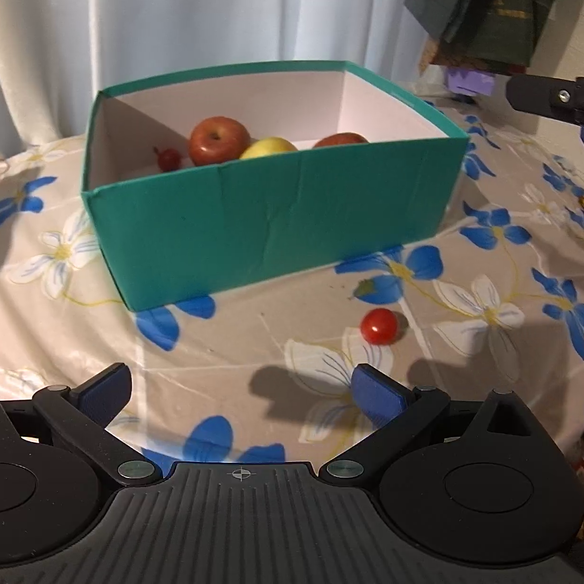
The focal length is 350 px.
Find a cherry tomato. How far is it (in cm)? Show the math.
Location: (379, 326)
Edges: (379, 307), (379, 345)
Apparent size = 345 - 307 = 38 px
Physical size ≈ 2.5 cm
Distance from the camera = focal length · physical size / apparent size = 350 · 2.5 / 38 = 23.0 cm
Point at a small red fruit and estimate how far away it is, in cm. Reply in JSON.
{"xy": [169, 158], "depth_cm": 36.2}
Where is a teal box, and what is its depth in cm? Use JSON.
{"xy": [277, 215], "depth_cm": 22.4}
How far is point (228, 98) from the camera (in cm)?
35.1
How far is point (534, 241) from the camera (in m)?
0.296
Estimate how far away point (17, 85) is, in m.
0.362
